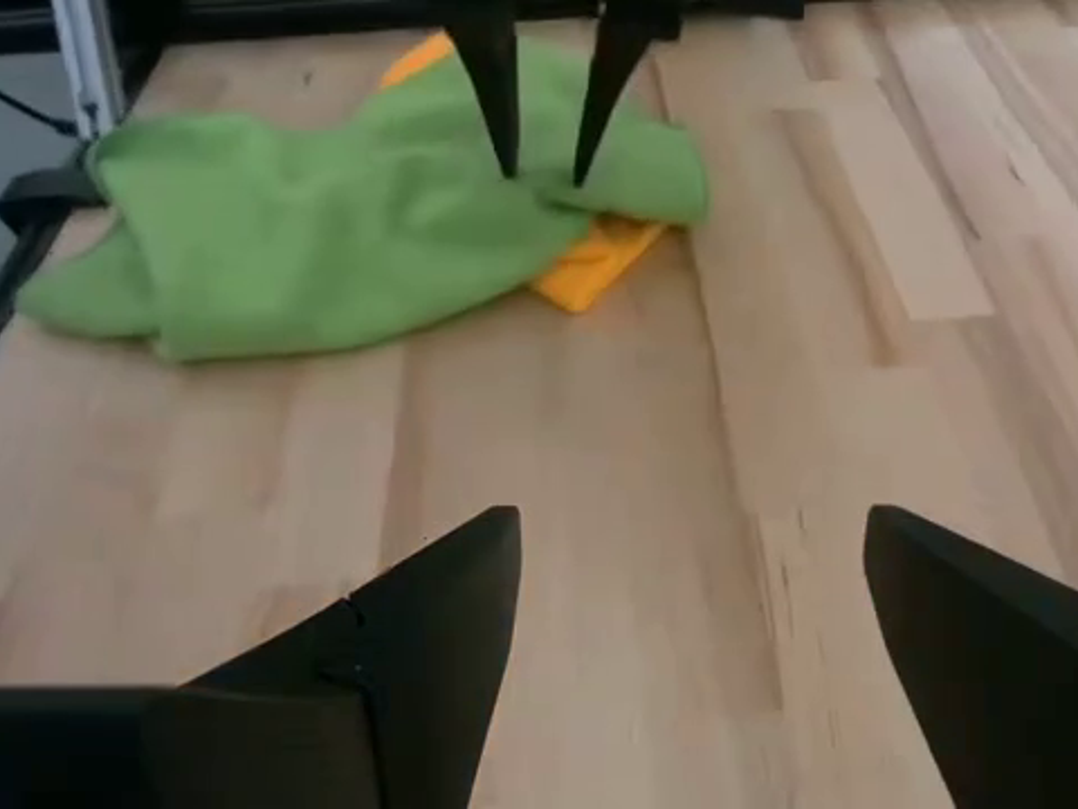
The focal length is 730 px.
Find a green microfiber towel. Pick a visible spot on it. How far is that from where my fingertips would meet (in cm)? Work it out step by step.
Where the fingertips would meet: pixel (710, 532), depth: about 10.9 cm
Green microfiber towel: pixel (299, 239), depth: about 33.3 cm
Forward = object depth - fingertip depth = 33.3 - 10.9 = 22.4 cm
Right of the fingertips: about -16.7 cm
Down from the fingertips: about -9.6 cm
Total distance = sqrt(forward^2 + right^2 + down^2) = sqrt(22.4^2 + (-16.7)^2 + (-9.6)^2) = 29.5 cm
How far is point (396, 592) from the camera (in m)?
0.075
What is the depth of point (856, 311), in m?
0.339
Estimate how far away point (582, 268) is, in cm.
34.8
